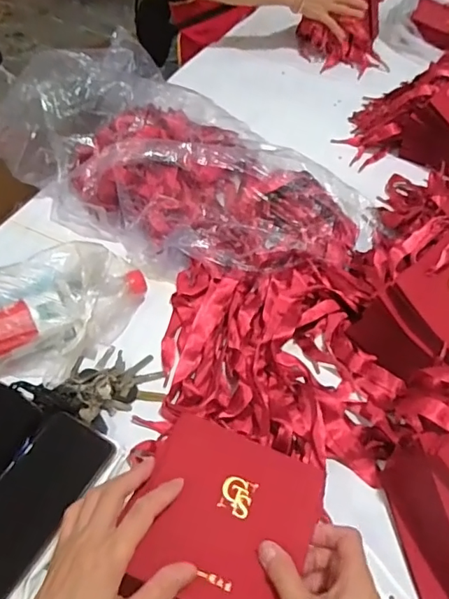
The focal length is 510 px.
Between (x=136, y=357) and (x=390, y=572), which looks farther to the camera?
(x=136, y=357)

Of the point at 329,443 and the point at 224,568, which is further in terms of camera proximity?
the point at 329,443

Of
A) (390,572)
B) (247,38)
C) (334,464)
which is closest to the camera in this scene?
(390,572)

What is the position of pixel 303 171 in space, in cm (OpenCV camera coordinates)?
(11.1, -18.1, 70.7)

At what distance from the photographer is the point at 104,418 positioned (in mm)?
555

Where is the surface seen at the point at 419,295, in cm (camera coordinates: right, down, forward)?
(20.2, -0.4, 51.6)

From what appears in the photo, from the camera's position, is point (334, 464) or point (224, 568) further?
point (334, 464)

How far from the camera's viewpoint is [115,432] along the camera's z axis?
0.552 metres

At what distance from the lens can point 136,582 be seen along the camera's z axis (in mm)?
369

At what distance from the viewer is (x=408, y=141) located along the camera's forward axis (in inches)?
31.76

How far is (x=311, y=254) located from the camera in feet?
2.141

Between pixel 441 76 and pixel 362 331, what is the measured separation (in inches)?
18.36

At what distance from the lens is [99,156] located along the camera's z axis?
674mm

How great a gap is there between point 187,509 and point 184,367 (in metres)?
0.197

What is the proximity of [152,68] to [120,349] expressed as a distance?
0.466 metres

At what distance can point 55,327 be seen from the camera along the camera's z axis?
0.577 m

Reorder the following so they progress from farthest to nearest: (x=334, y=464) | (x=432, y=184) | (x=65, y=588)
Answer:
(x=432, y=184), (x=334, y=464), (x=65, y=588)

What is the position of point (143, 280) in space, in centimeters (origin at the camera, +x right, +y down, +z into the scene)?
(-10.1, -2.3, 63.3)

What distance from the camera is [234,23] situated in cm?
107.8

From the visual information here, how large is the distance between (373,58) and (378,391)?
0.735 meters

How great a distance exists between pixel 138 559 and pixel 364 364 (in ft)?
1.070

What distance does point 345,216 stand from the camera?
0.686 m

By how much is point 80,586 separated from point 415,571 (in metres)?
0.310
